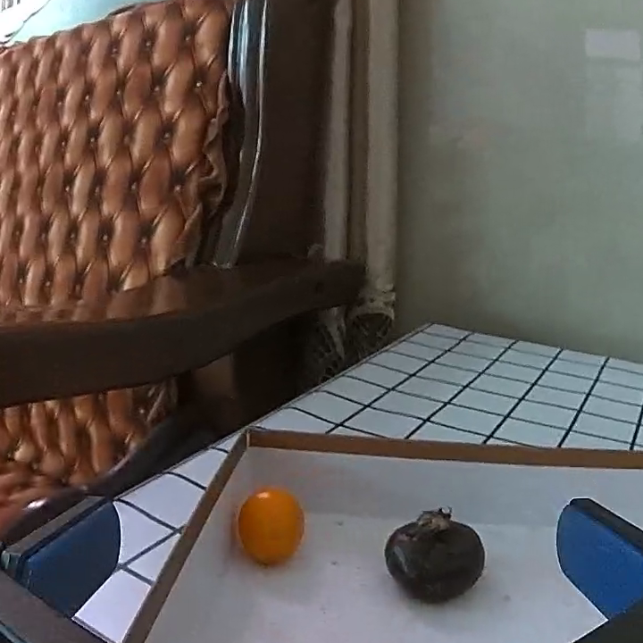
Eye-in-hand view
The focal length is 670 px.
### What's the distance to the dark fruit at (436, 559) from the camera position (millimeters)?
267 millimeters

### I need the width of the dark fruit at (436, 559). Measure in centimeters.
4.0 centimeters

